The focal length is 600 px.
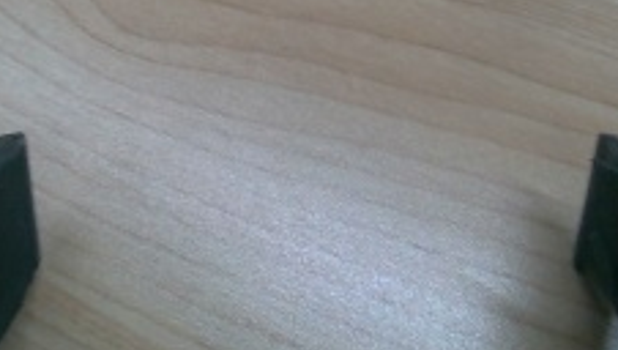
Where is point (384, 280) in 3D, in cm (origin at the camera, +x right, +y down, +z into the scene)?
(1.2, 1.7, 10.0)

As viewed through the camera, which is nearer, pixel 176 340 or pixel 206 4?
pixel 176 340

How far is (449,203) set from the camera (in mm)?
106

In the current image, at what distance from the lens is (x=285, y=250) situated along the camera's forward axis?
10.1cm

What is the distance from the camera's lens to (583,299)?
102mm

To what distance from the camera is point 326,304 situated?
3.86 inches

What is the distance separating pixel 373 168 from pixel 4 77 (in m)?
0.072

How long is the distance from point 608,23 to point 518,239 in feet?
0.173

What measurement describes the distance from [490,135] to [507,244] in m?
0.020

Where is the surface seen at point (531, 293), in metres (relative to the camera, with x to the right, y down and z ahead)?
(0.036, 0.019, 0.102)

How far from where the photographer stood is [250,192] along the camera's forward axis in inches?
4.10

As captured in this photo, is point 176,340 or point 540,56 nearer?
point 176,340

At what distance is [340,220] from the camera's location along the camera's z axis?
10.4 centimetres

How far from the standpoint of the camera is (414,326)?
98 millimetres

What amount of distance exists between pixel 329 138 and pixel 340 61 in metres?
0.017

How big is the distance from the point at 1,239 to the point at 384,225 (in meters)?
0.060

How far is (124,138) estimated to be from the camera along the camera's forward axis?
106mm

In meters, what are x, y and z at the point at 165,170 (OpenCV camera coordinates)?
(-0.026, -0.001, 0.104)

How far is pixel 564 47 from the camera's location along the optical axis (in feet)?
0.397
